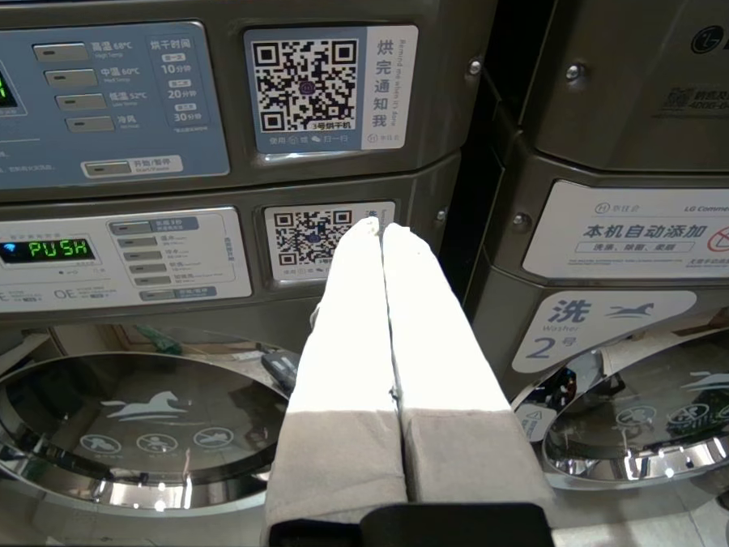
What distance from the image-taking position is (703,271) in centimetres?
50.2

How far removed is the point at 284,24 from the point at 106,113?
4.71 inches

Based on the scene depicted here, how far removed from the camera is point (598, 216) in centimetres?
44.1

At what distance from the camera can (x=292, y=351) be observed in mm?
555

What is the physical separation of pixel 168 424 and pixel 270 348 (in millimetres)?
231

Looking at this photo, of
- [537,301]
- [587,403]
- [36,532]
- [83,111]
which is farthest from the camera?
[36,532]

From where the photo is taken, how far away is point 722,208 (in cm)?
44.0

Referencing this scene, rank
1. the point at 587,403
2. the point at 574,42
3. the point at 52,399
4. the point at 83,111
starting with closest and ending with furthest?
the point at 83,111
the point at 574,42
the point at 52,399
the point at 587,403

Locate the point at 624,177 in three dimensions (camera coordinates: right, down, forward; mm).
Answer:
(192, -72, 409)

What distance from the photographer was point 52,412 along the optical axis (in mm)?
642

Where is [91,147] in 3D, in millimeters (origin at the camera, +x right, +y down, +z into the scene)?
(-174, -80, 330)

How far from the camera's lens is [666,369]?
687mm

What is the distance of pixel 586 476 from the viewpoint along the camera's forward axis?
87.8cm

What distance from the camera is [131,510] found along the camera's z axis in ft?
2.747

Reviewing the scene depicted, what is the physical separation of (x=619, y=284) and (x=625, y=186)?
125mm

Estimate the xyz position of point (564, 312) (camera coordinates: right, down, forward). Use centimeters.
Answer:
(19.6, 3.8, 54.1)

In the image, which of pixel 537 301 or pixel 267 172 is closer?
pixel 267 172

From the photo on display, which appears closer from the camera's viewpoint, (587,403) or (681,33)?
(681,33)

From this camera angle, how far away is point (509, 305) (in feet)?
1.791

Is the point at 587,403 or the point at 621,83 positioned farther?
the point at 587,403

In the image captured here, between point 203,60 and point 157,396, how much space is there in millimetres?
454

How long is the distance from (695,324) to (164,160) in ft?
1.865

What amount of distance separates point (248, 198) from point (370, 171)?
9.0 cm
